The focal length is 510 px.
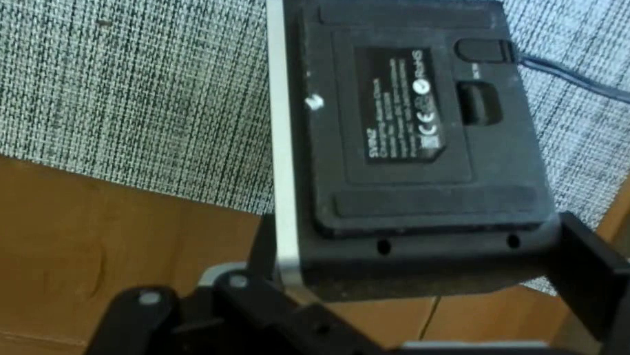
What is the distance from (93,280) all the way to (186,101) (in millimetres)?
113

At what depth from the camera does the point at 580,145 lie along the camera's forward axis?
249 millimetres

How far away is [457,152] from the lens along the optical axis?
0.144 m

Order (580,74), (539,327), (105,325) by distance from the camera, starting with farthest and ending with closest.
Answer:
(539,327)
(580,74)
(105,325)

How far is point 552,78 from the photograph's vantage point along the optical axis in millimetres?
233

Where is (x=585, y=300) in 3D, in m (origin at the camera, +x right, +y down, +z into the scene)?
(0.074, 0.034, 0.139)

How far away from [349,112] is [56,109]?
5.64 inches

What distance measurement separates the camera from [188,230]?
0.256 metres

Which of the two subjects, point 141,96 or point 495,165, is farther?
point 141,96

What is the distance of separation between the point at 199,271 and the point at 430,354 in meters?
0.195

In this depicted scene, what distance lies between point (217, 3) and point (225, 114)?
0.047m

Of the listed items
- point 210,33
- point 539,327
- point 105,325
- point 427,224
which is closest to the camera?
point 105,325

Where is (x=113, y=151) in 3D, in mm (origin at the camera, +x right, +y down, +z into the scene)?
(-92, -12, 231)

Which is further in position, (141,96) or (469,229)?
(141,96)

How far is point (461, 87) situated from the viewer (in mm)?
153

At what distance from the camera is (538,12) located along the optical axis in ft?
0.719

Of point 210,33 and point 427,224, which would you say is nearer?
point 427,224

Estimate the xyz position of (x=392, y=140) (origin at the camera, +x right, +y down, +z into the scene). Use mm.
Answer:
(22, -11, 144)

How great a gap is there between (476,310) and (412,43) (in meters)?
0.186

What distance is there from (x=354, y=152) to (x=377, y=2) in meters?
0.054

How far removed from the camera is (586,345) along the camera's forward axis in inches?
11.75

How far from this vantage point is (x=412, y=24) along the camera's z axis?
159 millimetres

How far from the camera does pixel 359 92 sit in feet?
0.487
